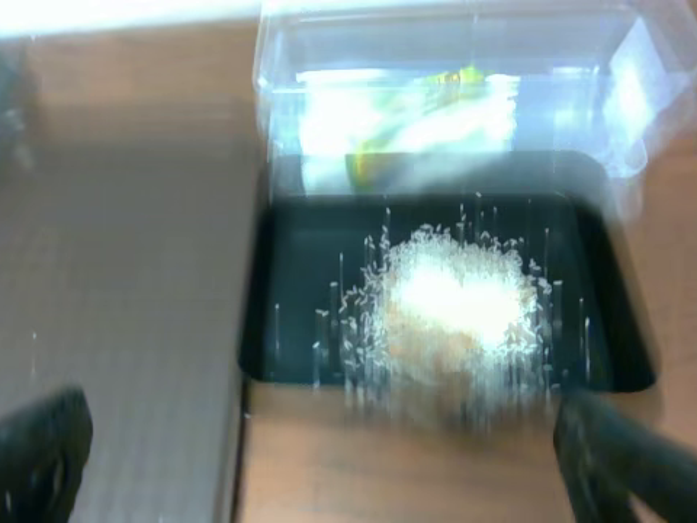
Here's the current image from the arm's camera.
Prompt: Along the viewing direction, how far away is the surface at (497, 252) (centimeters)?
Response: 38.1 cm

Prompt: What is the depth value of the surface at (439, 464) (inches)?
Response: 12.4 in

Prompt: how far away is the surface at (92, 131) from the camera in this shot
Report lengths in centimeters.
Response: 45.4 cm

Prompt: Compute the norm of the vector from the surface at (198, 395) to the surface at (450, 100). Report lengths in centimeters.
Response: 31.4 cm

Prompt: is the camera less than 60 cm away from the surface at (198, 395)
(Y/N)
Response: Y

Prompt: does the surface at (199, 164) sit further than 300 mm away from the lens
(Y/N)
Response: Y

